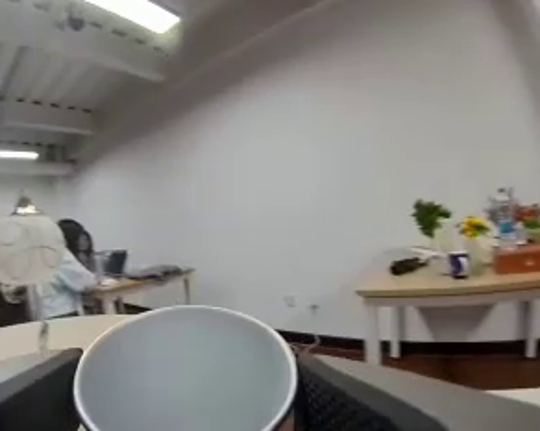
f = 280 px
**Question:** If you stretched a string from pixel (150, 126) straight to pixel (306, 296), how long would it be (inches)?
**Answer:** about 98.4 inches

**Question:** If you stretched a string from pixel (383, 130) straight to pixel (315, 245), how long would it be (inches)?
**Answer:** about 38.4 inches

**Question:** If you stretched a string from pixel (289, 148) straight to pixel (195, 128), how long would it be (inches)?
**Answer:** about 41.4 inches

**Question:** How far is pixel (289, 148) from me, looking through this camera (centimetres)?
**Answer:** about 228.0 centimetres

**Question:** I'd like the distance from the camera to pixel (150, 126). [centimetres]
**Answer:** about 299.4 centimetres

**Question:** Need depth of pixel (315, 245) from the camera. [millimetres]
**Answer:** about 2256 millimetres

